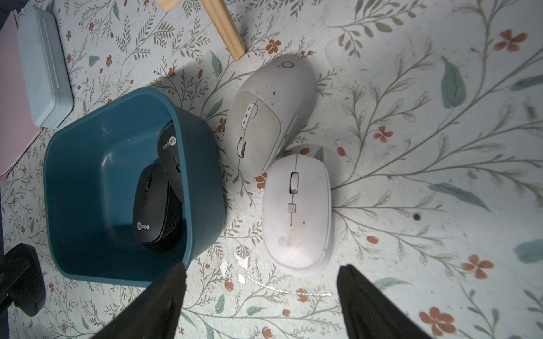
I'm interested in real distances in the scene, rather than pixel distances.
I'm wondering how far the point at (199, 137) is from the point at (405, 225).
The real-world distance between the point at (405, 225) and the point at (199, 137) is approximately 18.4 centimetres.
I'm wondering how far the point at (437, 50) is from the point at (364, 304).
The real-world distance between the point at (364, 304) and the point at (437, 50) is approximately 16.7 centimetres.
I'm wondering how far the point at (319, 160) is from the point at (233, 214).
The real-world distance between the point at (233, 214) and the point at (319, 160) is approximately 10.6 centimetres.
